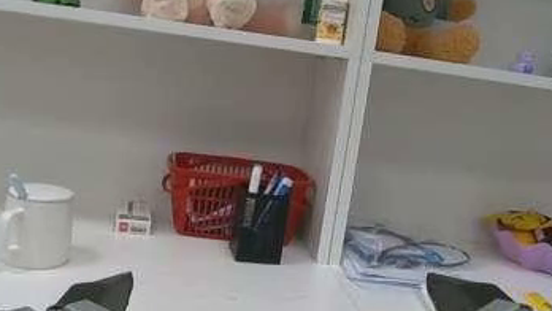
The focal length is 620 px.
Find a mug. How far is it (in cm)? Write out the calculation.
Location: (40, 224)
Edges: (2, 218), (71, 234)
Span in the image = sqrt((71 - 2)^2 + (234 - 218)^2) = 71 px
True span: about 9.4 cm
Depth = focal length * true span / span in the image = 620 * 9.4 / 71 = 82.1 cm
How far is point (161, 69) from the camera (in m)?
1.151
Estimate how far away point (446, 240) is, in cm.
127.2
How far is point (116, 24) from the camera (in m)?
0.902
